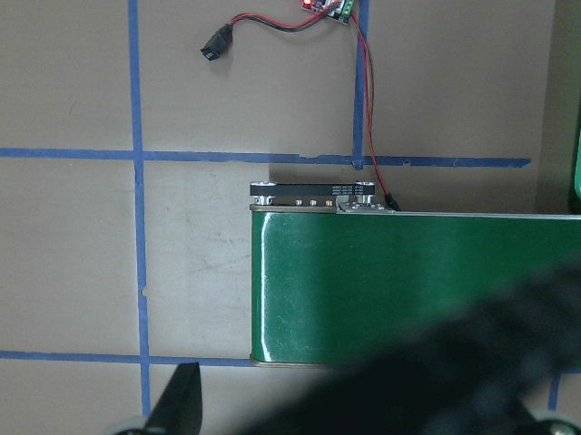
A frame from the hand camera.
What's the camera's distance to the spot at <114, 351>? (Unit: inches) 19.7
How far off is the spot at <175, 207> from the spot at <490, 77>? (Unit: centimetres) 36.6
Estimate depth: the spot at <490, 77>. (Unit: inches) 17.4
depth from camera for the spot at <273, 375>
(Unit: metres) 0.500
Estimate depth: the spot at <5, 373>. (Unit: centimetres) 50.8
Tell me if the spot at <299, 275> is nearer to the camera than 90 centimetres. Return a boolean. true
